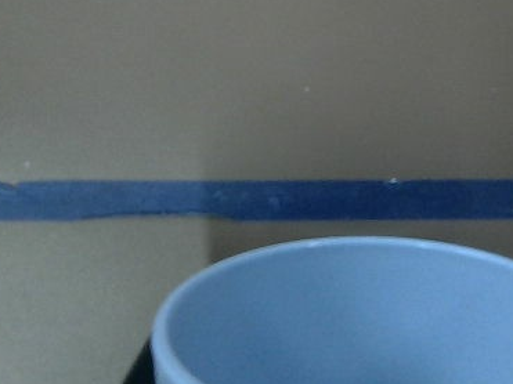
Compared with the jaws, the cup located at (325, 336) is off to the left.
